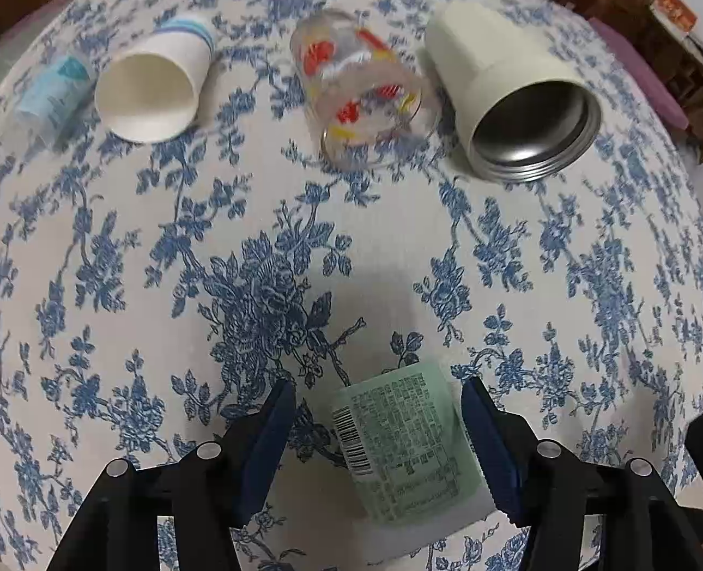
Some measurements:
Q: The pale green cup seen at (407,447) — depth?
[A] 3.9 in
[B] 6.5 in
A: A
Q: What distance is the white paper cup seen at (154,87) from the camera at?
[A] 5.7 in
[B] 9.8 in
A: A
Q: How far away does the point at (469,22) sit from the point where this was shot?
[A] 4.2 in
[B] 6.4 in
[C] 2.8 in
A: B
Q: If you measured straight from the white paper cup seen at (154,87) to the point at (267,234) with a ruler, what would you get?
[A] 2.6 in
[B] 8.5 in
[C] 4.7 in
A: C
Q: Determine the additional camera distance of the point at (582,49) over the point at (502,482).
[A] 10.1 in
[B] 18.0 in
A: A
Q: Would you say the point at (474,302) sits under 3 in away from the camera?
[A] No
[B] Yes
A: A
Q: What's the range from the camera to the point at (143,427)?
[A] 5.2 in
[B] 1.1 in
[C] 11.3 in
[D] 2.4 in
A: A
